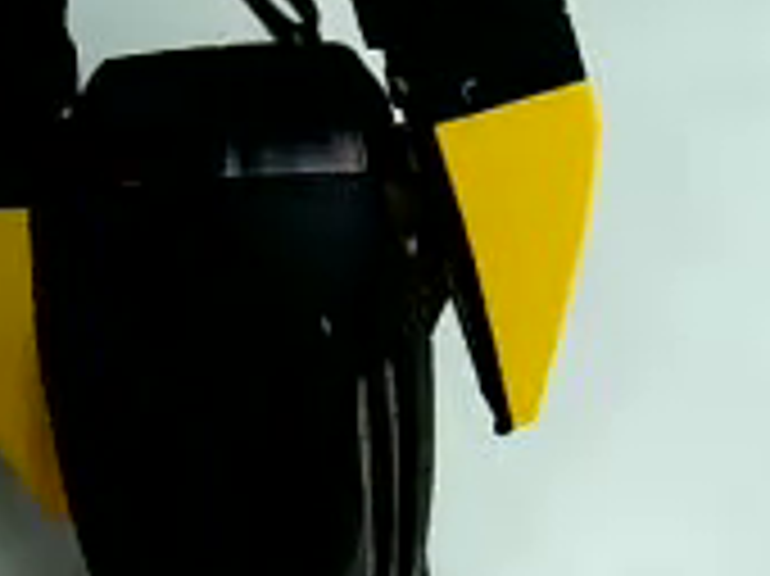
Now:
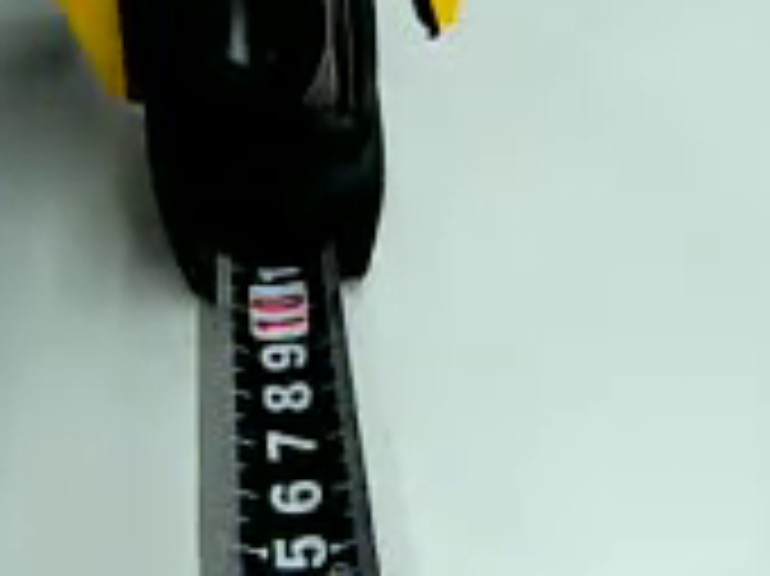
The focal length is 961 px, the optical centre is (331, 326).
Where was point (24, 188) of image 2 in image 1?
out of view
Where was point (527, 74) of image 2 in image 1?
[586, 380]
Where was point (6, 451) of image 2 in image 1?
out of view
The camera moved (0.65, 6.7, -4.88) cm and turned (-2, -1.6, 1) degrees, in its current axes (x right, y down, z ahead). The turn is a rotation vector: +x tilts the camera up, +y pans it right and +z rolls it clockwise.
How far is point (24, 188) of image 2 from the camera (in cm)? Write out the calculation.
Same point in image 1: out of view, so can't triangulate
Depth by eye: about 21.4 cm
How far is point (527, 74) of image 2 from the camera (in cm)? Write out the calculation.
Same point in image 1: (586, 380)
Lens distortion: too large to triangulate
Depth by eye: about 23.4 cm
